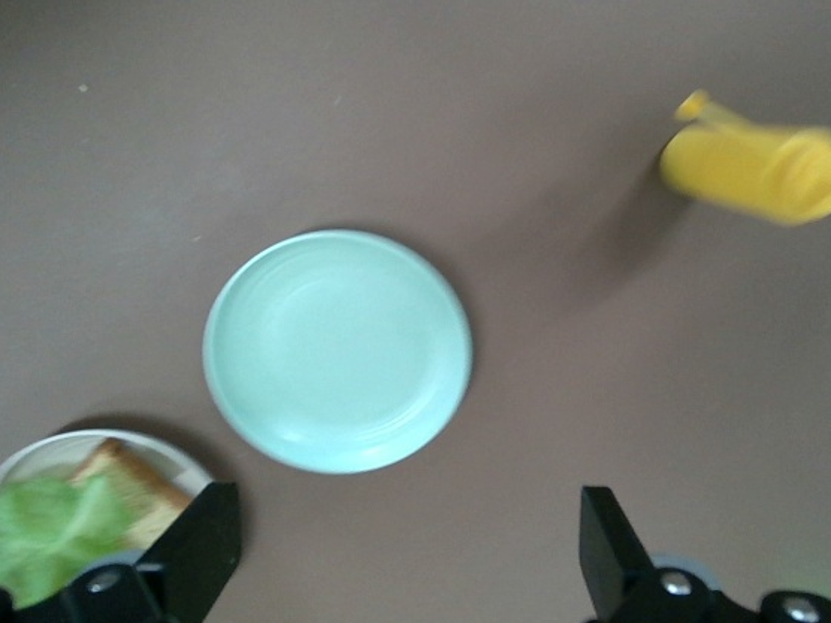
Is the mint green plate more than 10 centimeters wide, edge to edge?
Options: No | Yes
Yes

